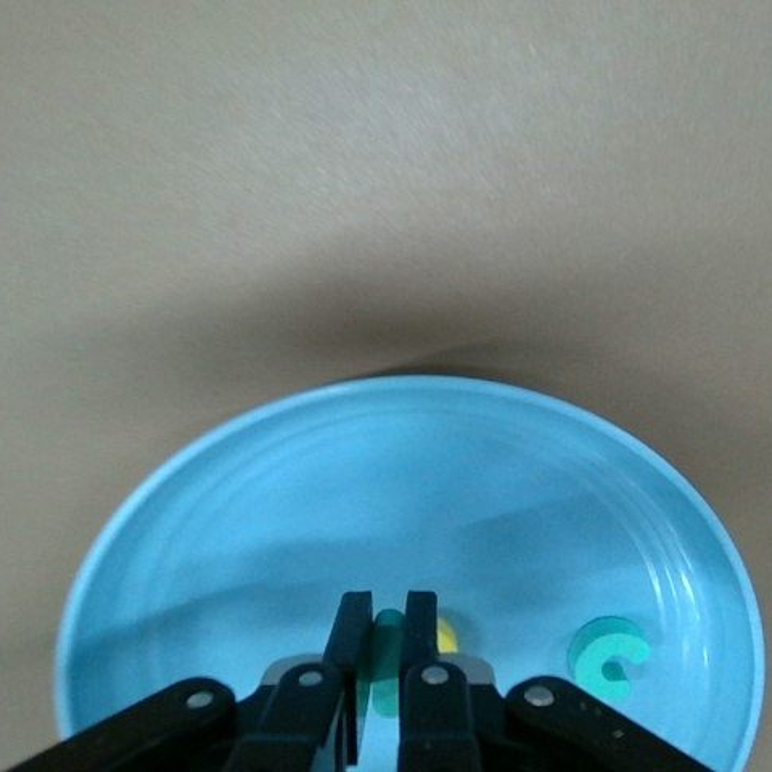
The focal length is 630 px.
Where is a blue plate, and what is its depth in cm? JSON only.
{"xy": [488, 494], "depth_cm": 17.8}
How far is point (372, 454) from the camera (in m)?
0.17
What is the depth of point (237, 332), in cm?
17.1
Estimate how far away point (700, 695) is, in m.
0.19
